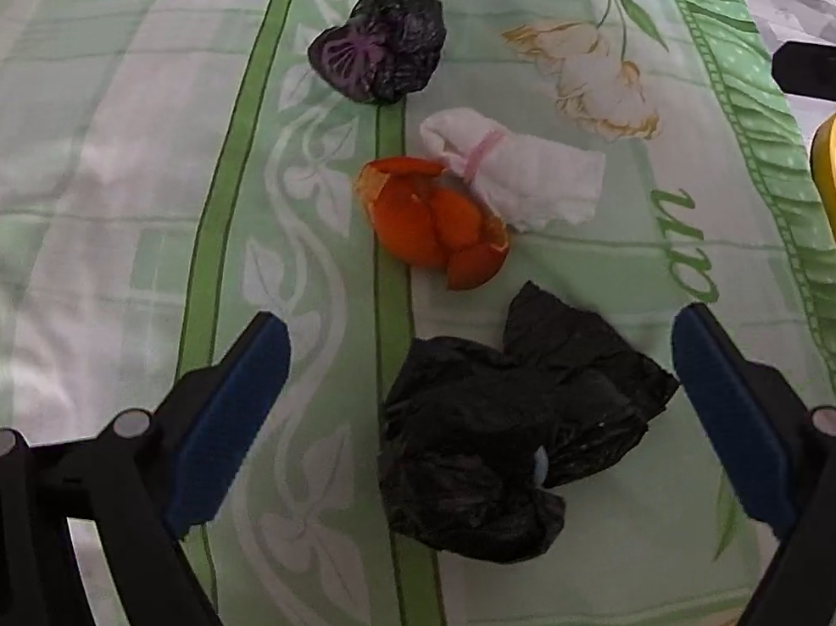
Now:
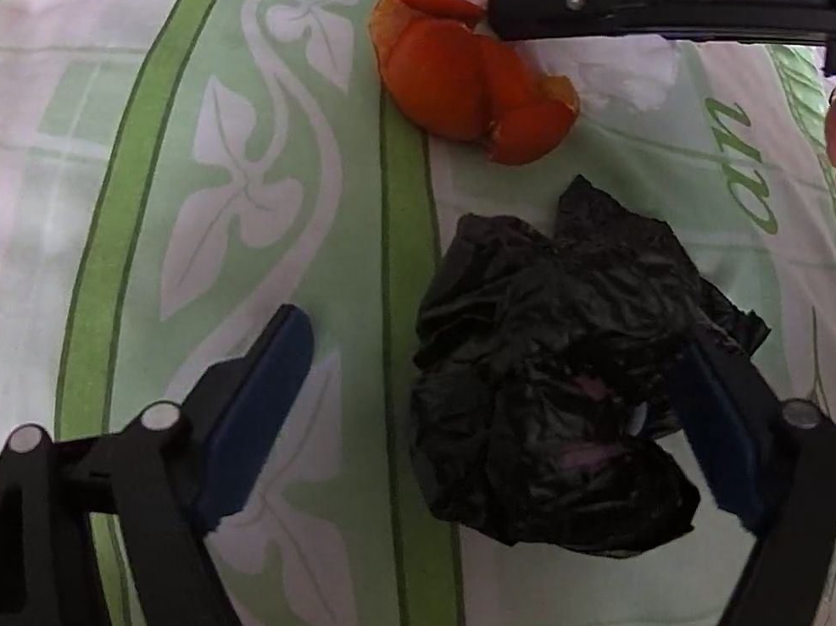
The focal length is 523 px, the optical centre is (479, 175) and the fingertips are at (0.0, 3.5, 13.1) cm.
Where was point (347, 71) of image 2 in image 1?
[347, 220]
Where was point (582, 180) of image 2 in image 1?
[531, 285]
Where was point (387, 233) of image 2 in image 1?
[379, 345]
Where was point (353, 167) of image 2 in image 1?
[355, 298]
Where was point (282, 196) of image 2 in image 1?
[307, 324]
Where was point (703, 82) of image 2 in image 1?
[648, 177]
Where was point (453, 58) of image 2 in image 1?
[413, 216]
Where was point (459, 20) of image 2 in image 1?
[419, 178]
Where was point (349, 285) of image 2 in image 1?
[355, 382]
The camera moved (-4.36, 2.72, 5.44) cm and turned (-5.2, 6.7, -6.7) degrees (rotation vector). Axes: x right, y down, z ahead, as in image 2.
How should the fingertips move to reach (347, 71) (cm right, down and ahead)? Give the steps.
Same point in image 1: (347, 220)
Lens distortion: too large to triangulate
Depth ~ 17.4 cm
Right of the camera ~ -4.6 cm
Down from the camera ~ -3.6 cm
From the fingertips = (right, down, depth) - fingertips = (-4.6, -3.6, 17.4) - (0.0, 3.5, 13.1) = (-4.6, -7.1, 4.3) cm
If I closed now, would that point be between the fingertips? no
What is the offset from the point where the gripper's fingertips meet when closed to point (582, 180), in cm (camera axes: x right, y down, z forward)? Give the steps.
Same point in image 1: (531, 285)
Lens distortion: small
Corrected for the turn = (531, 285) rotated by (5.2, -6.7, 6.7) degrees = (459, 238)
Parallax in x = 459 - 582 = -123 px
Pixels from centre = 459 - 479 = -20 px
Depth = (focal length * move right - pixels from centre * move ahead) / parallax = (523 * (-4.36) - (-20) * 5.44) / (-123) = (-2280.28 - (-108.8)) / (-123) = -2171.48 / (-123) = 17.7 cm
Right of the camera = (x - centre x) * depth / focal length = (582 - 479) * 17.7 / 523 = 3.5 cm
Down from the camera = (y - centre y) * depth / focal length = (180 - 175) * 17.7 / 523 = 0.2 cm
From the fingertips = (right, down, depth) - fingertips = (3.5, 0.2, 17.7) - (0.0, 3.5, 13.1) = (3.5, -3.3, 4.6) cm
If I closed now, would that point be between the fingertips? no
